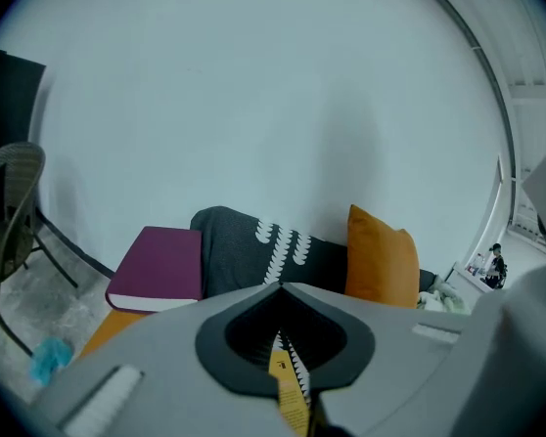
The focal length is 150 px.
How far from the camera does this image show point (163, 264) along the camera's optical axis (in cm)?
23.8

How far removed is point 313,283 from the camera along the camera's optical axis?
0.45 m

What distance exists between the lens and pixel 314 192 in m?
0.45

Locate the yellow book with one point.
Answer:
[290,395]

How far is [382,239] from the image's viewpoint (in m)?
0.35

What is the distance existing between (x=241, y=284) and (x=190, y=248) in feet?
0.62

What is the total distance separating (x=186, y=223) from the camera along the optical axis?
44.6 cm

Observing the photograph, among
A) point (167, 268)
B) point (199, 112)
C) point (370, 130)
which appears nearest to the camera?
point (167, 268)

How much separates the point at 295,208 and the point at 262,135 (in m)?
0.24

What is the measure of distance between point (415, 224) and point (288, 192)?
647 millimetres

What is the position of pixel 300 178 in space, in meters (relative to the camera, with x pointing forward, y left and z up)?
(0.430, -0.084, 0.122)

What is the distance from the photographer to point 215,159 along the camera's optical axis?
0.39 m

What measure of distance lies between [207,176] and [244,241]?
0.22 metres

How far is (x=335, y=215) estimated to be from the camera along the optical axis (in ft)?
1.57

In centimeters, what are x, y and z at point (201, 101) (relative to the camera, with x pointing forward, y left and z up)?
(32.9, 20.9, 33.1)

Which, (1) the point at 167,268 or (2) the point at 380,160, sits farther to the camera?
(2) the point at 380,160

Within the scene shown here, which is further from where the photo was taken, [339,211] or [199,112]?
[339,211]

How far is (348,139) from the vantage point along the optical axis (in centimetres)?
39.5
